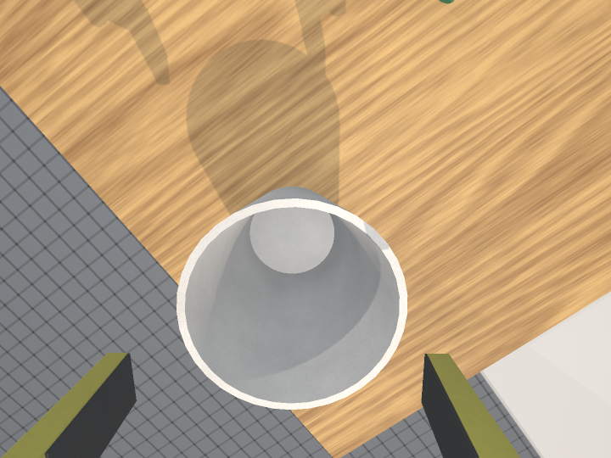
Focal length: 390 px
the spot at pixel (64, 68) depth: 9 in
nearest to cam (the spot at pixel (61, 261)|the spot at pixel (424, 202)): the spot at pixel (424, 202)
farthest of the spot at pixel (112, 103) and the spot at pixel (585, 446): the spot at pixel (585, 446)
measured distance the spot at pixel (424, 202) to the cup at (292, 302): 4 in
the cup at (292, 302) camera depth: 9 in
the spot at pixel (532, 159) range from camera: 10 in
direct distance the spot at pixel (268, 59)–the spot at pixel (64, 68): 5 in
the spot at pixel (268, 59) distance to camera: 9 in
